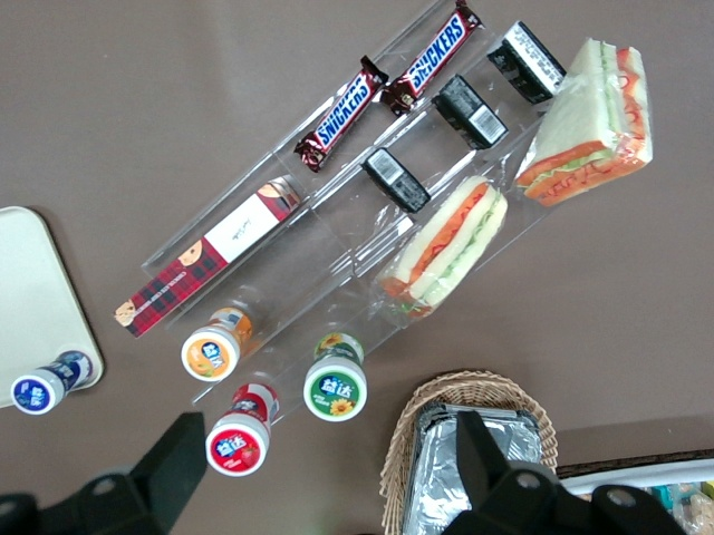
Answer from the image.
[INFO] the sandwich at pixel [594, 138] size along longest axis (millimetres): 140
